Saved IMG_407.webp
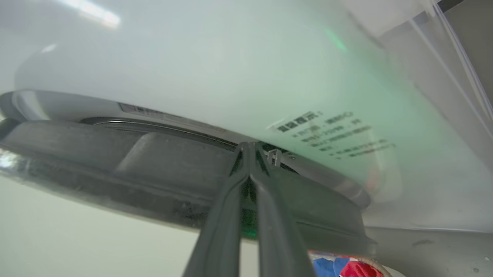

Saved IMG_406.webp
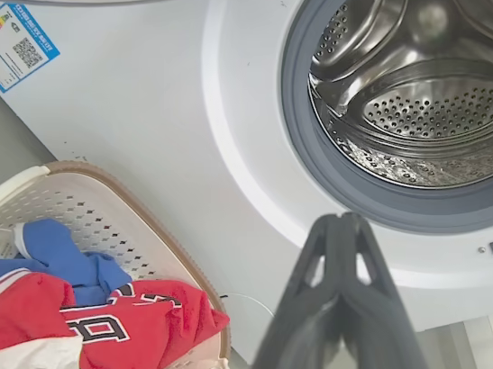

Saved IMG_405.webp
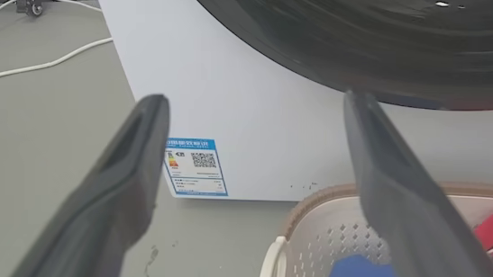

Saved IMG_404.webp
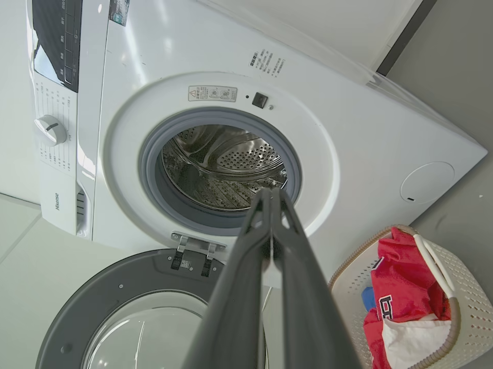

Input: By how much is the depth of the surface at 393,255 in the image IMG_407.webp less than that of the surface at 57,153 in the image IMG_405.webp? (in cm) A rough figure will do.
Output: 31 cm
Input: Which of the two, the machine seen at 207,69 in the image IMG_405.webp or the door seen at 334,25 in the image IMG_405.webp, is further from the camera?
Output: the machine
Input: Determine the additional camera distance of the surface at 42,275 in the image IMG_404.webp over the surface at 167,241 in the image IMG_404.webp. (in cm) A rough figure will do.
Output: about 50 cm
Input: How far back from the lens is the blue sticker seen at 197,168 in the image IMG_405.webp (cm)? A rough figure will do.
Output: about 54 cm
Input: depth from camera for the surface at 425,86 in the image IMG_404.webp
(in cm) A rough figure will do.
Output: about 71 cm
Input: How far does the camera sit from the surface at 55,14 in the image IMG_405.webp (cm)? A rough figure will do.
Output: about 104 cm
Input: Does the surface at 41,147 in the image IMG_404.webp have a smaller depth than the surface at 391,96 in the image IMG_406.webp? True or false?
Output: true
